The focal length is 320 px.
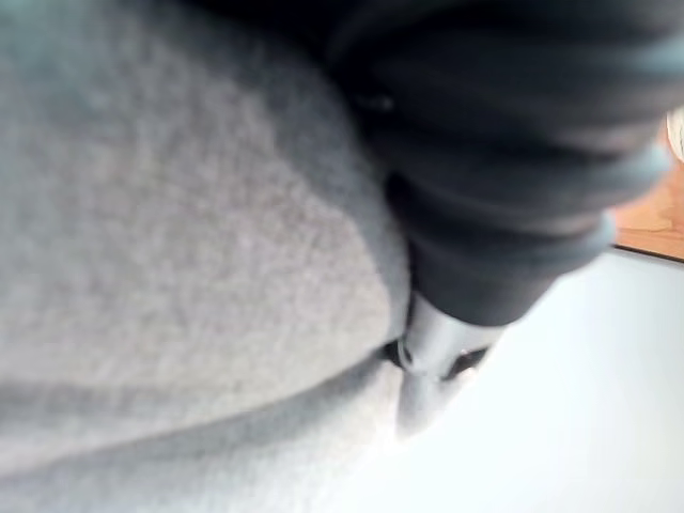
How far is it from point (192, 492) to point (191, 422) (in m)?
0.019

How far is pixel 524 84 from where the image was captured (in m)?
0.045

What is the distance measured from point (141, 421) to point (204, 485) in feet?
0.083

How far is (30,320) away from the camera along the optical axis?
0.050 meters

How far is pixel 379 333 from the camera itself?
81 mm

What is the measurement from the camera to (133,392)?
0.060 meters

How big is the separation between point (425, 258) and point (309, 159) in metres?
0.032

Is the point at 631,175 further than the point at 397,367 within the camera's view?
No

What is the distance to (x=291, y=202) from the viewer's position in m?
0.064

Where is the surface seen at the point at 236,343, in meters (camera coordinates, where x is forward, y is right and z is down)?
(0.065, -0.023, 0.016)

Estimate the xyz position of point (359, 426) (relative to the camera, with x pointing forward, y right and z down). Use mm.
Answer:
(95, 3, 47)

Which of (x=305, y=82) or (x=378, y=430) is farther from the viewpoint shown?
(x=378, y=430)

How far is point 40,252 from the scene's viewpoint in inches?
1.95

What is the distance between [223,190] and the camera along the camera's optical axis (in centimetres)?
5.9

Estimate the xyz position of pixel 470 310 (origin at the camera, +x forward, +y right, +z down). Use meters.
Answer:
(0.071, 0.027, 0.010)

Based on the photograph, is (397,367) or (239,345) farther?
(397,367)

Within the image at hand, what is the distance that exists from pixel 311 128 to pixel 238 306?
3.7cm

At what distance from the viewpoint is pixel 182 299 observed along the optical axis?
6.0 centimetres

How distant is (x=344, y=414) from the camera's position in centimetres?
9.0

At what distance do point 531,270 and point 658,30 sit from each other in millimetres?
36

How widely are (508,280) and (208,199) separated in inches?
2.29
